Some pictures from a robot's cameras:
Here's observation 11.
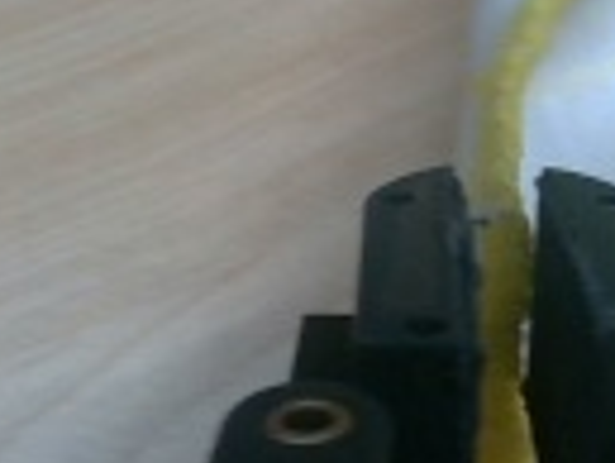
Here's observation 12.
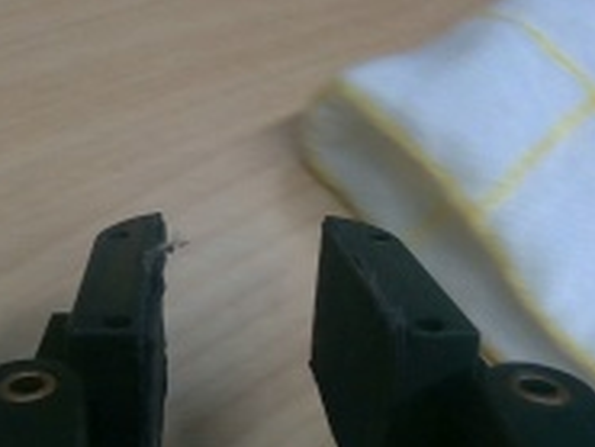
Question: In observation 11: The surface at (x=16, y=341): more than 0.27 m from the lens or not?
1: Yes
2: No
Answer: 2

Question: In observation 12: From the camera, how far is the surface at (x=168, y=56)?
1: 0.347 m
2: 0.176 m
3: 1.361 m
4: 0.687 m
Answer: 2

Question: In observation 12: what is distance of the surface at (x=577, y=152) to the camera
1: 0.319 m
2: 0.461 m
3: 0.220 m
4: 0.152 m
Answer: 4

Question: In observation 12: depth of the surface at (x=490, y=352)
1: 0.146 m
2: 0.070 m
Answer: 1

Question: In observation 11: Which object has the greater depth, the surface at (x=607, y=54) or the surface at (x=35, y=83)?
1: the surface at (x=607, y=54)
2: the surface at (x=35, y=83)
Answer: 2

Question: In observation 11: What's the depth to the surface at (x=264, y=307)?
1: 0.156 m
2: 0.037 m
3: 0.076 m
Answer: 1

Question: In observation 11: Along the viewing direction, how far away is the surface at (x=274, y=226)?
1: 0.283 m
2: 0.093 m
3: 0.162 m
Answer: 3

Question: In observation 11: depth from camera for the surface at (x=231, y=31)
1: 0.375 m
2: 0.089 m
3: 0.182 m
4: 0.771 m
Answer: 3

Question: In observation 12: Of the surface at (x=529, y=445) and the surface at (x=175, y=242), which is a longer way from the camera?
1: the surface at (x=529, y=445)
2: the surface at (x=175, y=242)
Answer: 2

